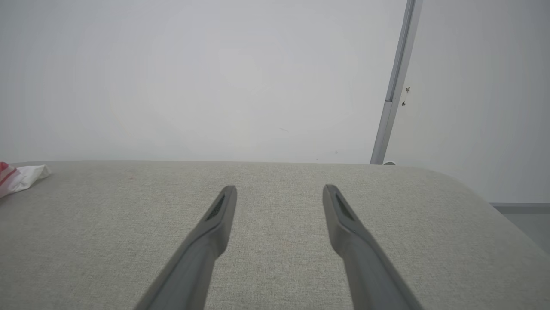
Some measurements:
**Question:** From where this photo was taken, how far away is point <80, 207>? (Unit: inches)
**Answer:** 11.9 in.

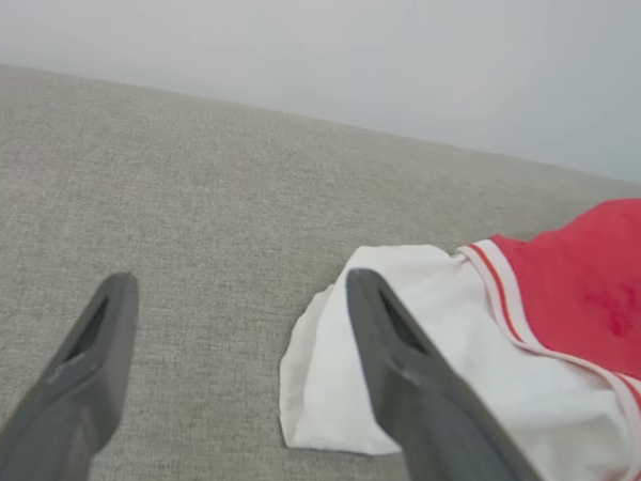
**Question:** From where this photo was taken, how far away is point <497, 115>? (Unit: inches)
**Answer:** 23.9 in.

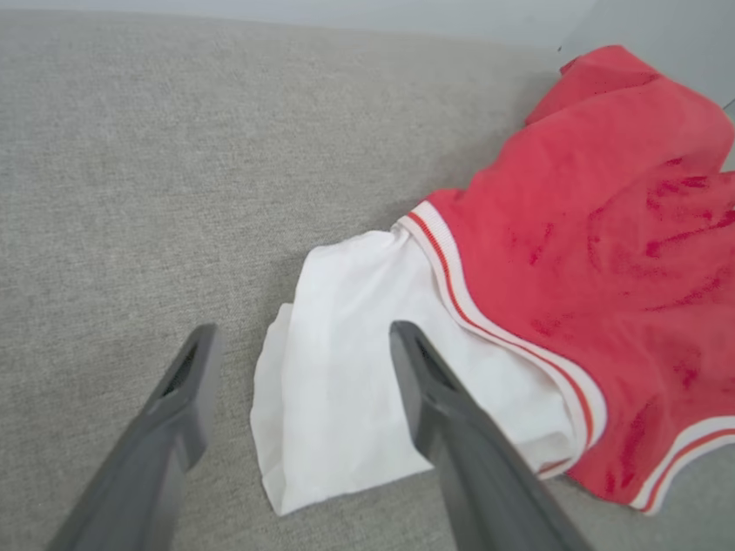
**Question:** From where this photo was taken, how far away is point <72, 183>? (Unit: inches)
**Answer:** 6.9 in.

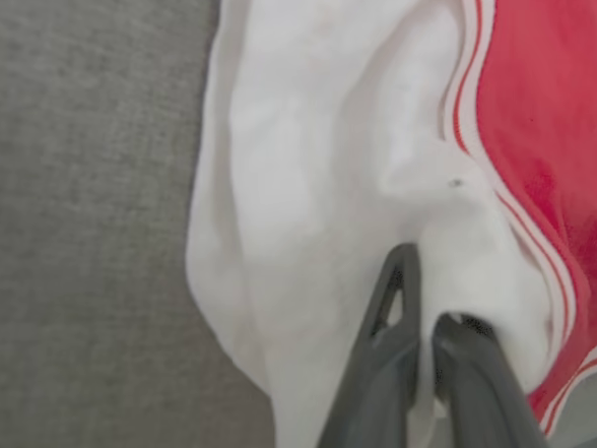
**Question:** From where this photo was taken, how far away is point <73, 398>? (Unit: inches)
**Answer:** 3.9 in.

